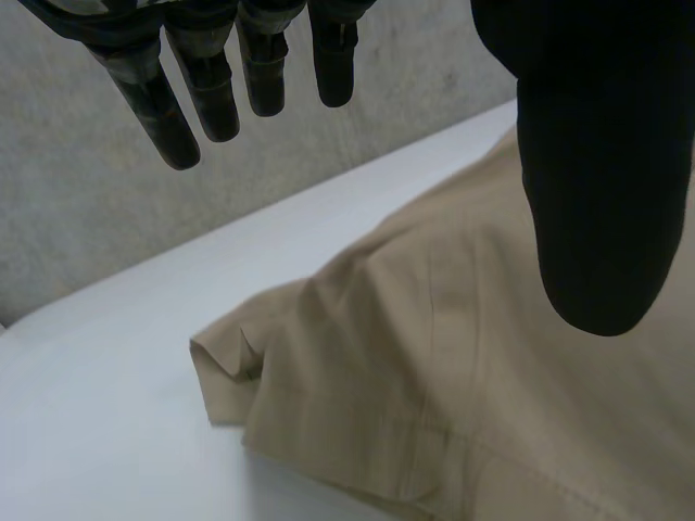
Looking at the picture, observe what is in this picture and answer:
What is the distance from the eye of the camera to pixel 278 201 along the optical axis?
26.87 inches

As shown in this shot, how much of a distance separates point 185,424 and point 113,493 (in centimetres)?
5.2

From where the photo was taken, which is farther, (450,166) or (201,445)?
(450,166)

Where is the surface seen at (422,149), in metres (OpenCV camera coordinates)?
(0.117, -0.181, 0.670)

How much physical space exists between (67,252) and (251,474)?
1.781 ft

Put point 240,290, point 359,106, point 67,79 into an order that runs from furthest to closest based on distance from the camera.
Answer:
1. point 359,106
2. point 67,79
3. point 240,290

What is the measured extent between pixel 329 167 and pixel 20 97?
419 mm

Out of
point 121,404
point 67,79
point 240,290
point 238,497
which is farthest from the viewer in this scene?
point 67,79

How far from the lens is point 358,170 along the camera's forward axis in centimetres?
68.7

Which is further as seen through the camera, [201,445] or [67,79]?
[67,79]

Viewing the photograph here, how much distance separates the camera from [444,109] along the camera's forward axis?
2.363ft

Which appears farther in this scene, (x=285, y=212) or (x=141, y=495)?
(x=285, y=212)

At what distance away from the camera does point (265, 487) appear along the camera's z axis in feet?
0.702

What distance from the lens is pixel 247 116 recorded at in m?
0.623

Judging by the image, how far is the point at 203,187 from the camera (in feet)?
2.105

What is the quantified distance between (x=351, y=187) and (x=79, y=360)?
1.316 ft

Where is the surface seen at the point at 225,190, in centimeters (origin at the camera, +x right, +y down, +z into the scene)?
(-18.9, -11.3, 65.3)

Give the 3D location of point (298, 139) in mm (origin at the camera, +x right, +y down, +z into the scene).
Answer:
(-78, -194, 661)

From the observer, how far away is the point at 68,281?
2.056 feet

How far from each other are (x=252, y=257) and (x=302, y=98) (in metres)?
0.278

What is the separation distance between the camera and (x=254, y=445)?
9.32 inches

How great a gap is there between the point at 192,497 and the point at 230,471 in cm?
2.2

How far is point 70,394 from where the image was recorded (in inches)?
14.41
